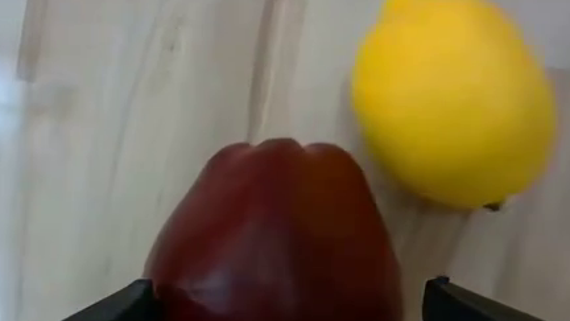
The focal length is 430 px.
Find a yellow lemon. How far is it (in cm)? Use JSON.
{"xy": [453, 98], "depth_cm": 11.1}
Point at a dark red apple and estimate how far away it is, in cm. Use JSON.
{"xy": [273, 267], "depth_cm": 10.0}
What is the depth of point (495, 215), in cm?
15.2
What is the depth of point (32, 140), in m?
0.198
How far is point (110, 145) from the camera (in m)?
0.188
